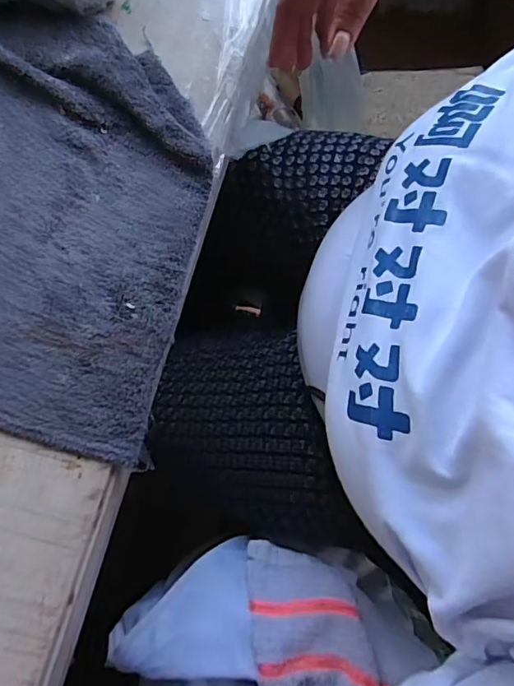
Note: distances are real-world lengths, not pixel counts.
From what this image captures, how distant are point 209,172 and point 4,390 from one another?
19.3 centimetres

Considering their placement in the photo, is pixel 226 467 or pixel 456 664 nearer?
pixel 456 664

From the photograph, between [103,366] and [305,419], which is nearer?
[103,366]

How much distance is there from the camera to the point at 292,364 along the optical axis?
494mm

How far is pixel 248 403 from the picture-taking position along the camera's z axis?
19.57 inches

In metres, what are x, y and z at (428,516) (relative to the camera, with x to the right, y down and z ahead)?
(0.075, 0.070, 0.235)

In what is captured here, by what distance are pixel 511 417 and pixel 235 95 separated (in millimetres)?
296

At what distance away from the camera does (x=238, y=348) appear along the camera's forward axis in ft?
1.75

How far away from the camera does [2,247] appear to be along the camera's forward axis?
344mm

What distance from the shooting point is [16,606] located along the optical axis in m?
0.34

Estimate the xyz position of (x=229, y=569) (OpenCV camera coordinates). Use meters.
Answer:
(-0.021, 0.182, 0.492)

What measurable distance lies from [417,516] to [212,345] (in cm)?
34.3

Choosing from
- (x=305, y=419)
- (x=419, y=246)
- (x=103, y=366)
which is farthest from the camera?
(x=305, y=419)

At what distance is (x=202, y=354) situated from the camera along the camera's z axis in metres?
0.55

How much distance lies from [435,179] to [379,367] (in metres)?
0.10

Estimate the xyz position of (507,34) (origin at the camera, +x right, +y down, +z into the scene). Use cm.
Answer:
(34.3, -41.8, 57.7)

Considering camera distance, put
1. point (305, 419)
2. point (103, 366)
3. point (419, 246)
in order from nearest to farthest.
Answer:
point (419, 246), point (103, 366), point (305, 419)

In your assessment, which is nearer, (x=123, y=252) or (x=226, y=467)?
(x=123, y=252)

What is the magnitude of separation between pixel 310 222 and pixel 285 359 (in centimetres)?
13.6

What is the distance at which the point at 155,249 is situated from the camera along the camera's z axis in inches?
13.56

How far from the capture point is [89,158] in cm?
34.6

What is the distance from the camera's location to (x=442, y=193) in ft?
0.79

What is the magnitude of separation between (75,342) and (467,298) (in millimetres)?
244
